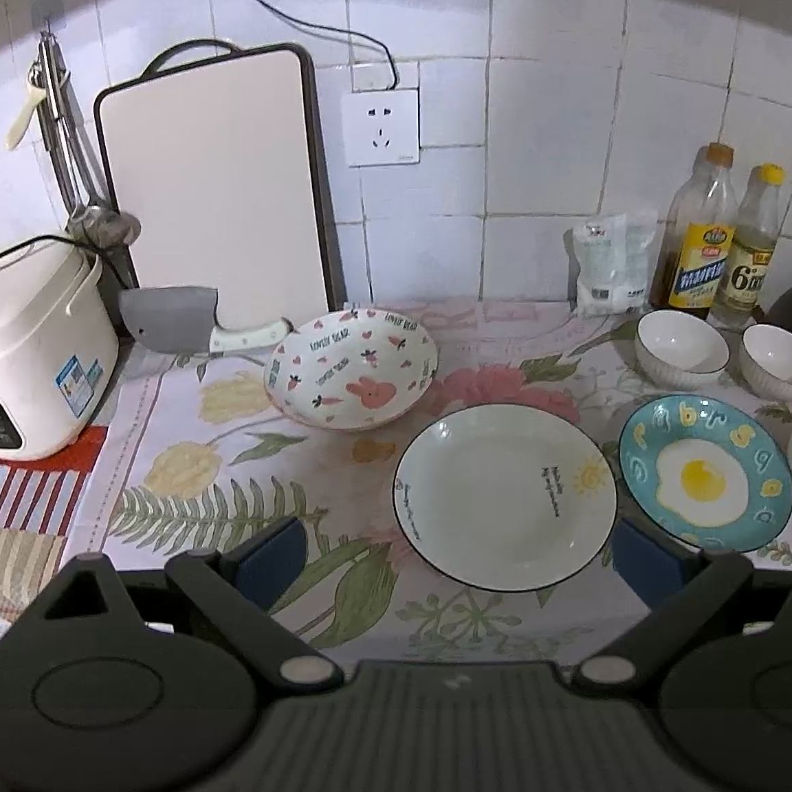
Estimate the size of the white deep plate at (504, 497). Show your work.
True size ~ 20.5 cm
Edges: (393, 498), (616, 498)
Size in pixels = 616 - 393 = 223 px
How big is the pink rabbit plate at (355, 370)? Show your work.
True size ~ 19.8 cm
Edges: (265, 384), (437, 357)
Size in pixels = sqrt((437 - 265)**2 + (384 - 357)**2) = 174 px
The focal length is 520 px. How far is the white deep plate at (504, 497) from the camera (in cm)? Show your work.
Depth = focal length * true size / size in pixels = 520 * 20.5 / 223 = 47.8 cm
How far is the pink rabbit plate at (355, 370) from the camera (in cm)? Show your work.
Depth = focal length * true size / size in pixels = 520 * 19.8 / 174 = 59.2 cm
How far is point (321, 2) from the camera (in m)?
0.389
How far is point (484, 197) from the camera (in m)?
0.587
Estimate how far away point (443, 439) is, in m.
0.514
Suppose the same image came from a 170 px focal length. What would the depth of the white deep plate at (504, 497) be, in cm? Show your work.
Depth = focal length * true size / size in pixels = 170 * 20.5 / 223 = 15.6 cm
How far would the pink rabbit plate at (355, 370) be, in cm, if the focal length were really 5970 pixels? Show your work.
Depth = focal length * true size / size in pixels = 5970 * 19.8 / 174 = 679.3 cm
